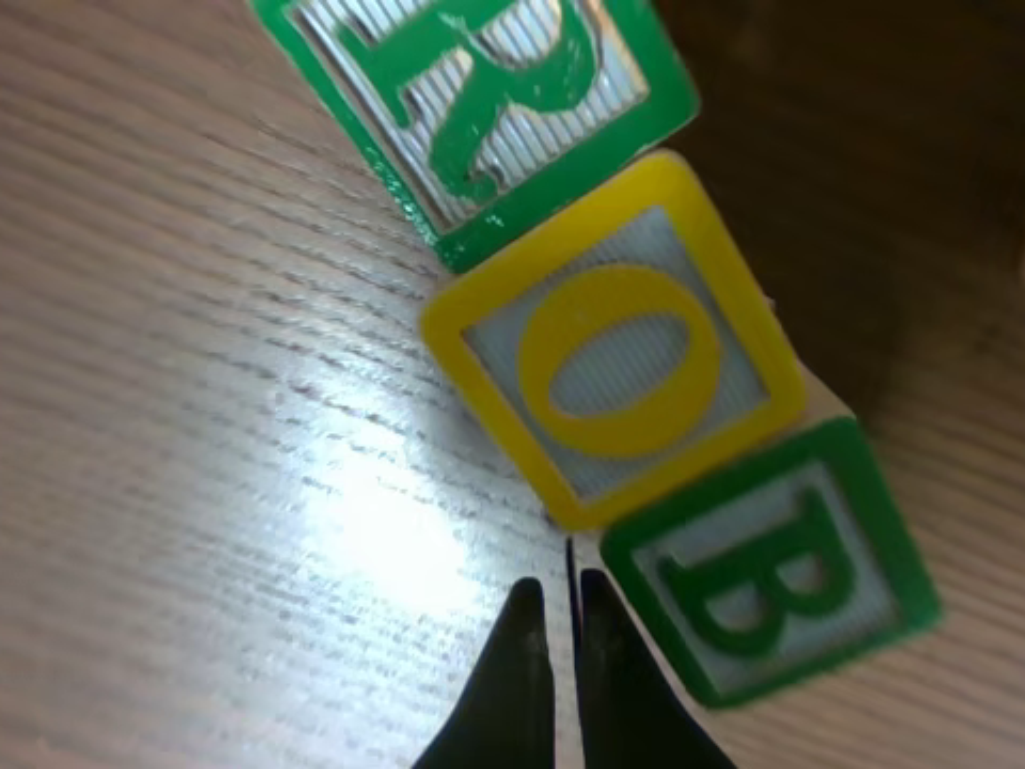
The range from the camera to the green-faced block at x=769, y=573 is 7.5 centimetres.
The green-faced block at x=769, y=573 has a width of 2.9 centimetres.
